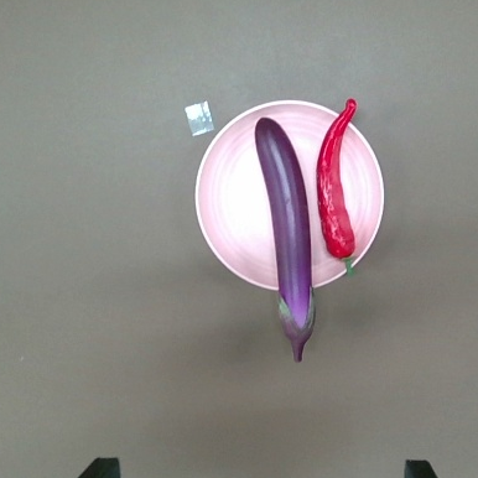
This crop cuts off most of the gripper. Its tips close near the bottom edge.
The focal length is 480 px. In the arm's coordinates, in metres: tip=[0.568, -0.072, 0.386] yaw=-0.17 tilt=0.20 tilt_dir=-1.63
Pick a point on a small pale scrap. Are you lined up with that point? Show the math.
Small pale scrap: at (198, 115)
Where the gripper would land: (276, 256)
Gap right in the picture: about -0.079 m
Gap up in the picture: about 0.142 m
Picture right, in the arm's axes = (cos(yaw), sin(yaw)) = (cos(-0.17), sin(-0.17)) = (0.986, -0.169)
Picture up, in the arm's axes = (-sin(yaw), cos(yaw)) = (0.169, 0.986)
Move = gap right * picture right + gap up * picture up = -0.079 * (0.986, -0.169) + 0.142 * (0.169, 0.986) = (-0.054, 0.153) m
Goal = tip + move = (0.568, -0.072) + (-0.054, 0.153) = (0.514, 0.081) m
Distance to move = sqrt((-0.054)^2 + 0.153^2) = 0.162 m
Lined up (within 0.02 m)? 0.162 >= 0.02, so no
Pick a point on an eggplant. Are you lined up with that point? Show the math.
Eggplant: at (279, 160)
Where the gripper would land: (276, 256)
Gap right in the picture: about 0.005 m
Gap up in the picture: about 0.095 m
Picture right, in the arm's axes = (cos(yaw), sin(yaw)) = (cos(-0.17), sin(-0.17)) = (0.986, -0.169)
Picture up, in the arm's axes = (-sin(yaw), cos(yaw)) = (0.169, 0.986)
Move = gap right * picture right + gap up * picture up = 0.005 * (0.986, -0.169) + 0.095 * (0.169, 0.986) = (0.021, 0.093) m
Goal = tip + move = (0.568, -0.072) + (0.021, 0.093) = (0.589, 0.021) m
Distance to move = sqrt(0.021^2 + 0.093^2) = 0.095 m
Lined up (within 0.02 m)? 0.095 >= 0.02, so no
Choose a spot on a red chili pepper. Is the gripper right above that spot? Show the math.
Red chili pepper: at (336, 224)
Where the gripper would land: (276, 256)
Gap right in the picture: about 0.063 m
Gap up in the picture: about 0.029 m
Picture right, in the arm's axes = (cos(yaw), sin(yaw)) = (cos(-0.17), sin(-0.17)) = (0.986, -0.169)
Picture up, in the arm's axes = (-sin(yaw), cos(yaw)) = (0.169, 0.986)
Move = gap right * picture right + gap up * picture up = 0.063 * (0.986, -0.169) + 0.029 * (0.169, 0.986) = (0.067, 0.018) m
Goal = tip + move = (0.568, -0.072) + (0.067, 0.018) = (0.635, -0.054) m
Distance to move = sqrt(0.067^2 + 0.018^2) = 0.069 m
Lined up (within 0.02 m)? 0.069 >= 0.02, so no
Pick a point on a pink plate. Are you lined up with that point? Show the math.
Pink plate: at (232, 199)
Where the gripper would land: (276, 256)
Gap right in the picture: about -0.047 m
Gap up in the picture: about 0.054 m
Picture right, in the arm's axes = (cos(yaw), sin(yaw)) = (cos(-0.17), sin(-0.17)) = (0.986, -0.169)
Picture up, in the arm's axes = (-sin(yaw), cos(yaw)) = (0.169, 0.986)
Move = gap right * picture right + gap up * picture up = -0.047 * (0.986, -0.169) + 0.054 * (0.169, 0.986) = (-0.037, 0.061) m
Goal = tip + move = (0.568, -0.072) + (-0.037, 0.061) = (0.531, -0.011) m
Distance to move = sqrt((-0.037)^2 + 0.061^2) = 0.071 m
Lined up (within 0.02 m)? 0.071 >= 0.02, so no
